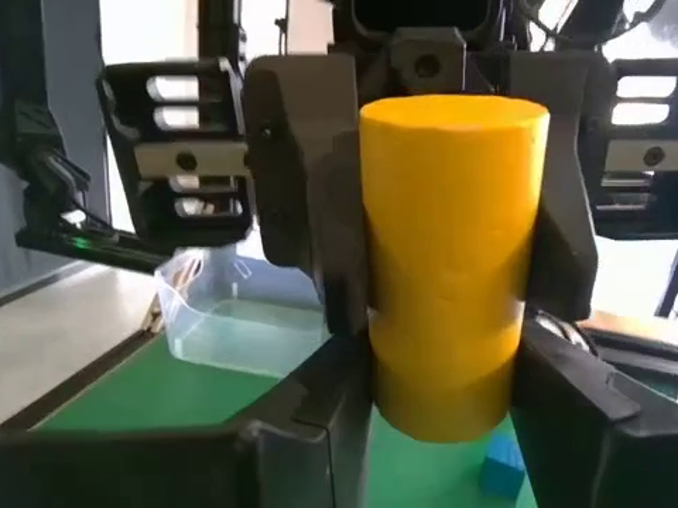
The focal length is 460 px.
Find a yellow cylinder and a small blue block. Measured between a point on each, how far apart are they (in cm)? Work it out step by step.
Yellow cylinder: pixel (452, 147), depth ≈ 6.4 cm
Small blue block: pixel (502, 473), depth ≈ 32.5 cm
Offset across the image ≈ 18.0 cm
Depth offset = 32.5 - 6.4 = 26.1 cm
Total distance = √(offset across the image² + depth offset²) = √(18.0² + 26.1²) = 31.7 cm
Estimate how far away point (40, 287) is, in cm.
205.3
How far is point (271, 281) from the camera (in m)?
0.538
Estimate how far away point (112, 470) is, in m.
0.036
